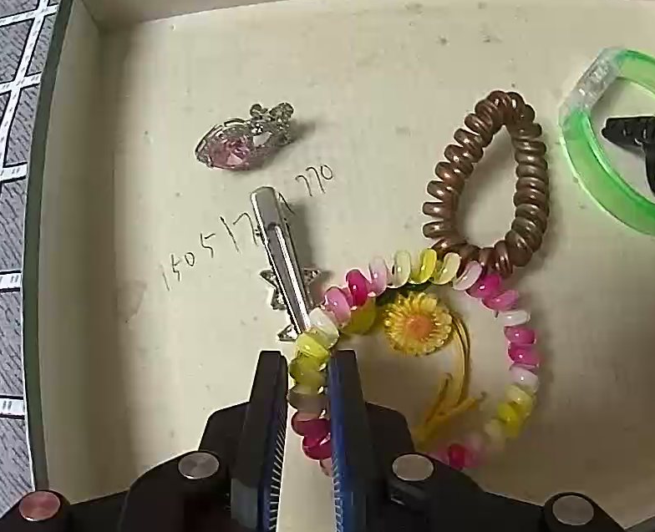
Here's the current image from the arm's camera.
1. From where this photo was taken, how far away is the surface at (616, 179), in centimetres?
Somewhere near 15 cm.
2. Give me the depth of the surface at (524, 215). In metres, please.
It's roughly 0.15 m from the lens.
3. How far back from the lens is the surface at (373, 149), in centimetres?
17 cm from the camera.
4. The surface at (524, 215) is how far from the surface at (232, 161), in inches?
approx 4 in
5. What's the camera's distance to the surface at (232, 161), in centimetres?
It's roughly 16 cm from the lens.
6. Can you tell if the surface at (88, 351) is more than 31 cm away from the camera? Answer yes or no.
no
